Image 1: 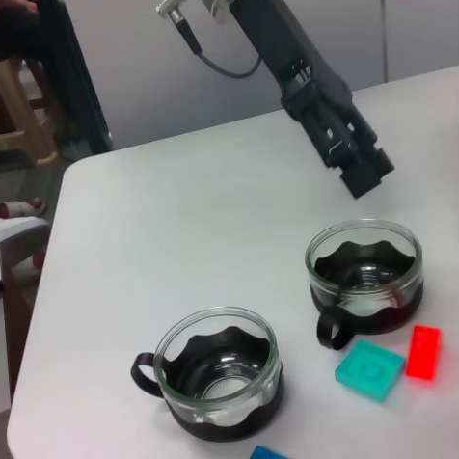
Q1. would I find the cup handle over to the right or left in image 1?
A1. Right

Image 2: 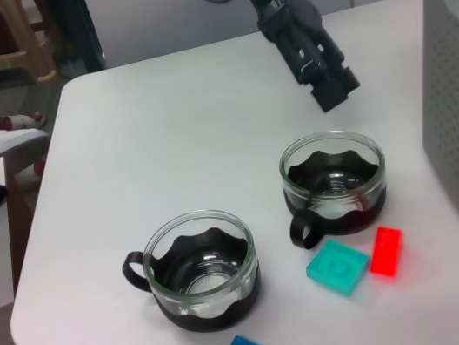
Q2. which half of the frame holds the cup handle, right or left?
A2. Right

